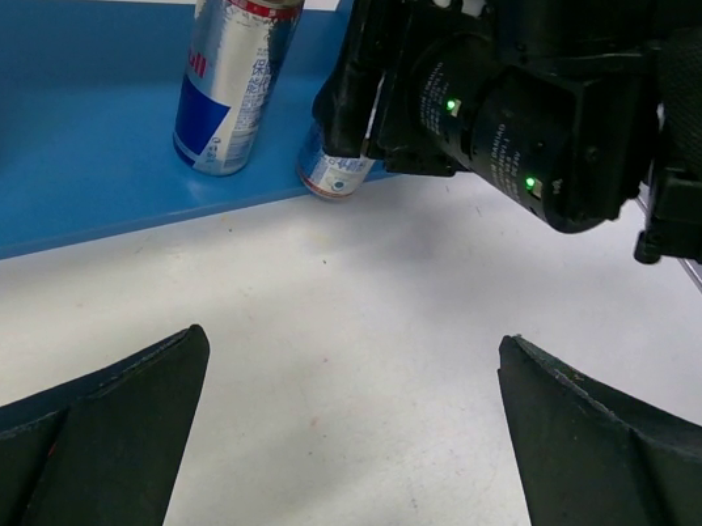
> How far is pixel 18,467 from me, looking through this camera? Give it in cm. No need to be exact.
7
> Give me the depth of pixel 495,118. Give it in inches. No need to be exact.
8
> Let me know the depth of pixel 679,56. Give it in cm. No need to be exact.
16
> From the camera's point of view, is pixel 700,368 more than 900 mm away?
No.
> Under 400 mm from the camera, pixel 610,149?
Yes.
